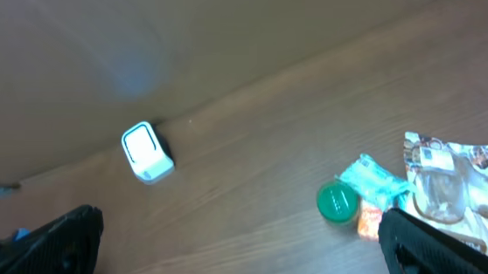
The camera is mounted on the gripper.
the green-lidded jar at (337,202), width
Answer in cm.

I'd put it at 6.9 cm.

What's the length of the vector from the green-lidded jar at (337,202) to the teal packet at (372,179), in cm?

9.5 cm or so.

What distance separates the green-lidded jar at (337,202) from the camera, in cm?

About 46.6 cm.

